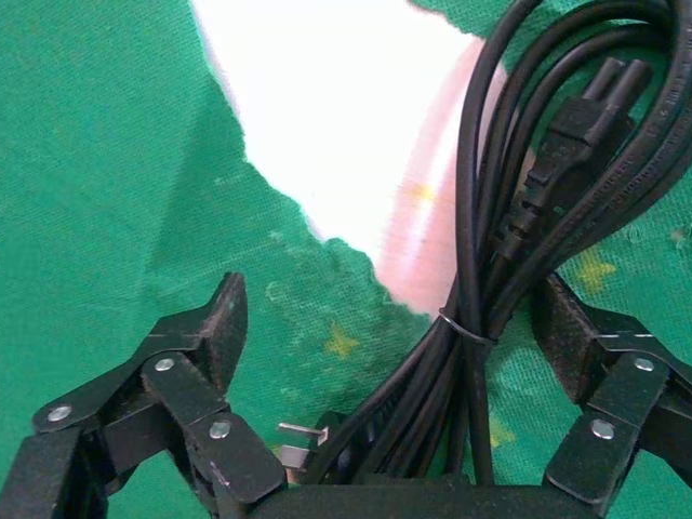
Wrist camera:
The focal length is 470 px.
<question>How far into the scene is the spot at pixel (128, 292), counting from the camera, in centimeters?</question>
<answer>about 18.8 centimeters</answer>
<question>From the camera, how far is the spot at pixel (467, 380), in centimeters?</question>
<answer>about 14.3 centimeters</answer>
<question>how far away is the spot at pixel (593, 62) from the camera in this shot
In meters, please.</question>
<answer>about 0.136 meters</answer>
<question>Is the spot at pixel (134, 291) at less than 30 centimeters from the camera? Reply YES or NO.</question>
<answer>YES</answer>
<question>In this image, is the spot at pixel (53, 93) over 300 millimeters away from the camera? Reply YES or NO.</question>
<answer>NO</answer>
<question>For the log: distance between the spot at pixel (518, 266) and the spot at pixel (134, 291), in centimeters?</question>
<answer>about 14.3 centimeters</answer>
